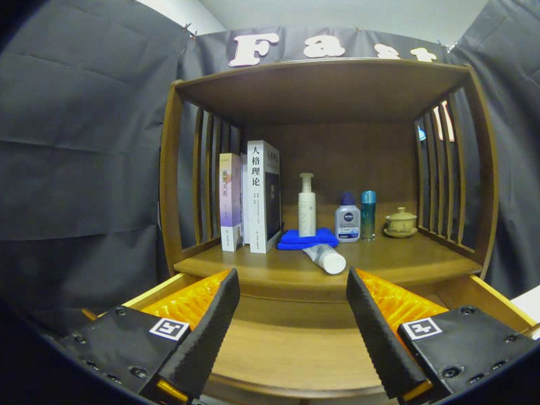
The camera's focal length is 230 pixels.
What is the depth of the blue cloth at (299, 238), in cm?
51.3
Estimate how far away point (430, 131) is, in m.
0.489
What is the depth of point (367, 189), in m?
0.622
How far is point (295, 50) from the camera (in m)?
1.187
